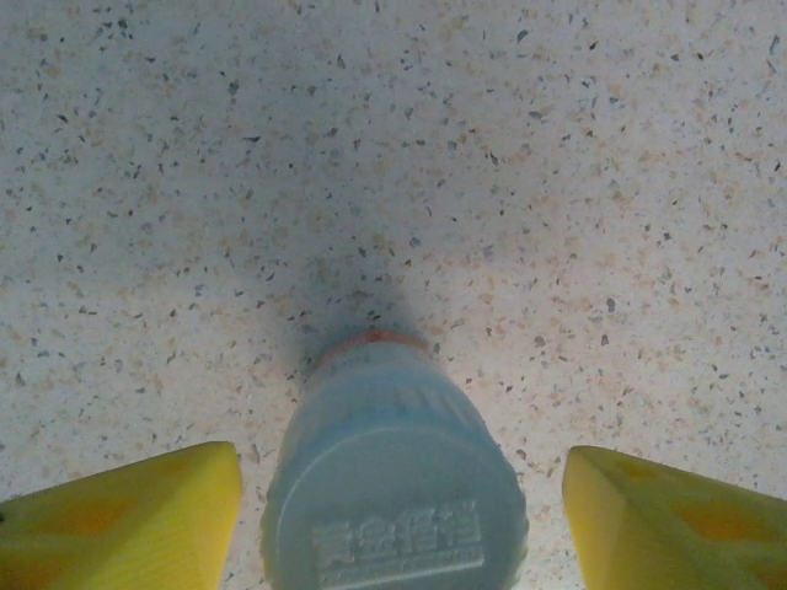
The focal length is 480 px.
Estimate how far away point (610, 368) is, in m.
0.16
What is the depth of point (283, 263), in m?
0.15
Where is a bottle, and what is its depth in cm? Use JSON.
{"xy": [395, 494], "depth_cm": 7.1}
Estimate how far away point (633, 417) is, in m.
0.16
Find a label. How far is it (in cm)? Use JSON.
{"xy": [431, 540], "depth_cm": 7.1}
